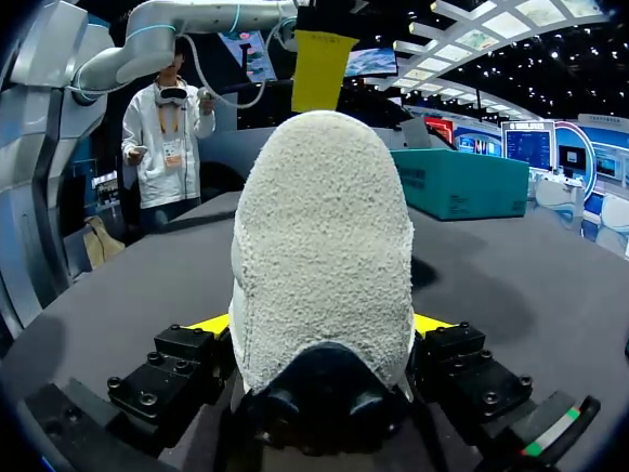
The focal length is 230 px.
> Camera distance of pixel (432, 237)? I need it in centimetres.
32.2
> Which of these two is further from the camera: pixel (363, 180), pixel (475, 143)?
pixel (475, 143)
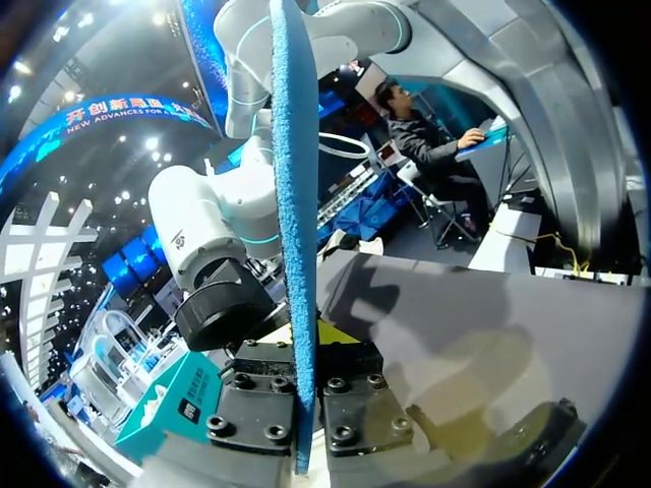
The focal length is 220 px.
> Camera distance of pixel (144, 186)? I need it in centimetres.
402.7
> Which of these two is further from the camera: pixel (142, 293), pixel (275, 250)?
pixel (142, 293)
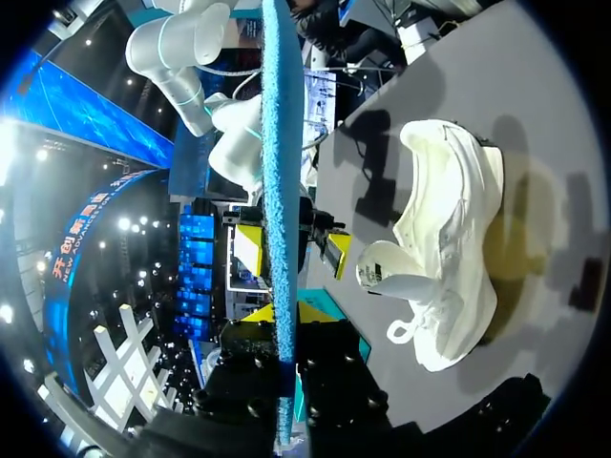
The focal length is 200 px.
> Camera distance of pixel (263, 385)? I need it in centimetres.
5.5
> Which of these two is further from the camera: pixel (431, 176), pixel (207, 319)?
pixel (207, 319)
